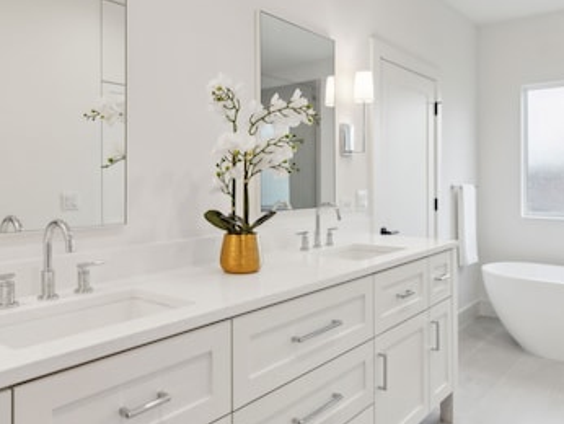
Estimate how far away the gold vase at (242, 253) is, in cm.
172.1
